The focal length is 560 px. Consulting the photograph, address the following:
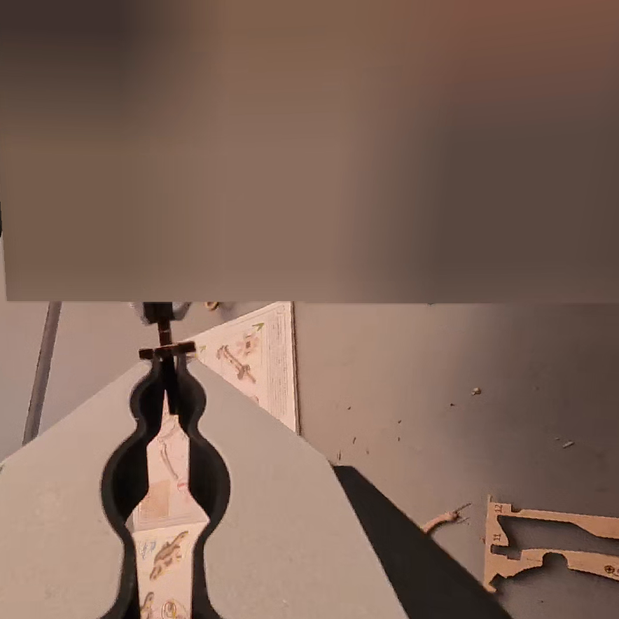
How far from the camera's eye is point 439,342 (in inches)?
13.80

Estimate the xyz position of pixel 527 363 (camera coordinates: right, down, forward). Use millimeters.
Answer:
(105, 34, 323)

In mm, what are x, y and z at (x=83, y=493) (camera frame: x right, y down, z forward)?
(-36, 29, 80)

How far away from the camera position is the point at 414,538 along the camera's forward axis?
0.273ft

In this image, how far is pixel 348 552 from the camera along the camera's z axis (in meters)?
0.078

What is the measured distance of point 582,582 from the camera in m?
0.261

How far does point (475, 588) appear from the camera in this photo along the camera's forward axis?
0.076 meters

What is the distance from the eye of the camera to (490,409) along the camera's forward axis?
1.045 feet

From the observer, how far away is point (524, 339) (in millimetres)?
330

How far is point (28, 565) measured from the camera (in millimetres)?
65

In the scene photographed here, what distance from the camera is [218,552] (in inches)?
2.90
